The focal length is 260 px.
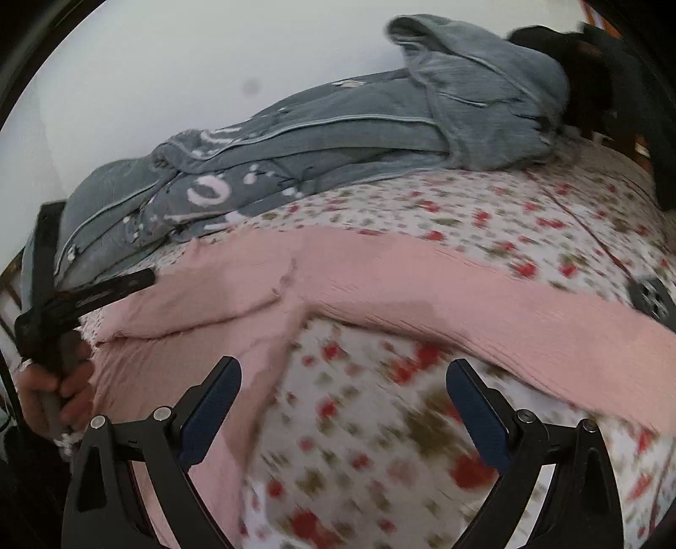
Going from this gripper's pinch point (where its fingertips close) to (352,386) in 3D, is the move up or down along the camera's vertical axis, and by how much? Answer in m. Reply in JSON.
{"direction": "down", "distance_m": 0.021}

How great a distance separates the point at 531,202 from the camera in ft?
0.88

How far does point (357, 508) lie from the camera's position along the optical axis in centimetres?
9.2

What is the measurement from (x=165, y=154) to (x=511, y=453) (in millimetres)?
688

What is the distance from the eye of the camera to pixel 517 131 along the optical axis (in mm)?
304

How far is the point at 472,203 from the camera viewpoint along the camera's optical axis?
0.31 metres

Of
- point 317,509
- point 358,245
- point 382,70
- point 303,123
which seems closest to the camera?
point 317,509

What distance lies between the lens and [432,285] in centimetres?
18.8

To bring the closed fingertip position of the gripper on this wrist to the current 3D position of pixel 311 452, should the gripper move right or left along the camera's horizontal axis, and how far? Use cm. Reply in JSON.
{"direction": "left", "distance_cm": 1.8}

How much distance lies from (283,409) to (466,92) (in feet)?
1.65

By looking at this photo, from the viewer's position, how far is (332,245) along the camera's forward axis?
0.915 ft

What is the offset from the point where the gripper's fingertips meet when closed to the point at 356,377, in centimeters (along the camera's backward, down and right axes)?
(-1.9, 1.7, 0.6)

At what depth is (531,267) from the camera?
184 millimetres

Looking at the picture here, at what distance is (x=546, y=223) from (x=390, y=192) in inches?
9.34

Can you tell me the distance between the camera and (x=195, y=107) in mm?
572

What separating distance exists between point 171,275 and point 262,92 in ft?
1.95

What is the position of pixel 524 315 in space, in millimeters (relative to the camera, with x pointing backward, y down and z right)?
(-147, 19, 124)

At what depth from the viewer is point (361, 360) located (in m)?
0.16

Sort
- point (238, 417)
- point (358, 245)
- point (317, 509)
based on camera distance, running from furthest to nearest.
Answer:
point (358, 245)
point (238, 417)
point (317, 509)

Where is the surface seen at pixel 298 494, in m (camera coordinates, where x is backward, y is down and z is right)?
(-0.104, 0.109, -0.024)

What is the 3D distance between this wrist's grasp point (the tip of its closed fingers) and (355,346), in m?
0.04

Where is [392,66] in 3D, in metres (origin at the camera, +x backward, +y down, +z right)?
(-0.546, -0.640, 0.140)

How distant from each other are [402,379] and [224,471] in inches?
4.90

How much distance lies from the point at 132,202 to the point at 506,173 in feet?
2.62

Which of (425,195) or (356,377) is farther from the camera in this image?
(425,195)

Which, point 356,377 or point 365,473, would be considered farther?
point 356,377
